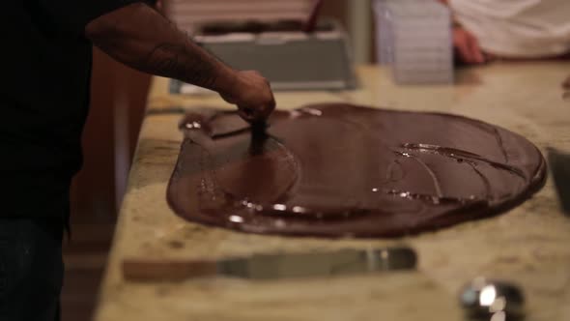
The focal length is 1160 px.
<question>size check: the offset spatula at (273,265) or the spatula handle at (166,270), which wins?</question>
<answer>bigger is the offset spatula</answer>
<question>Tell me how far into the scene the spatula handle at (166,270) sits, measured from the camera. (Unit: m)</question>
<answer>Approximately 1.46 m.</answer>
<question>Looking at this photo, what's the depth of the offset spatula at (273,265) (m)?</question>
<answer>Depth: 1.48 m.</answer>
